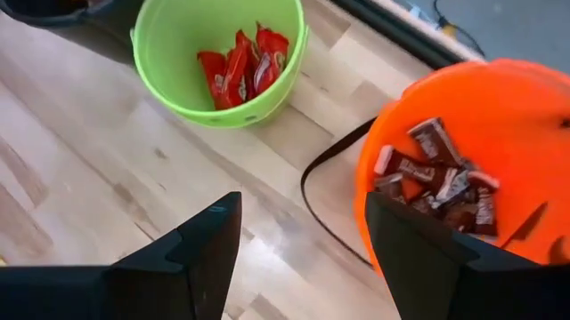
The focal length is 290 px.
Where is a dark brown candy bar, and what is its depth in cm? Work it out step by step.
Location: (428, 132)
Edge pixels: (422, 122), (446, 165)
Size in pixels = √((446 − 422)² + (165 − 122)²) = 49 px
Physical size ≈ 5.3 cm
Distance from the camera = focal length × physical size ÷ size in pixels = 290 × 5.3 ÷ 49 = 31.4 cm
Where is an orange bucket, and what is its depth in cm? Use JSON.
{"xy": [500, 100], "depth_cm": 22.1}
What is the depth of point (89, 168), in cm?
36.9
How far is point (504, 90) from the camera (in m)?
0.207
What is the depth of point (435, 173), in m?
0.296
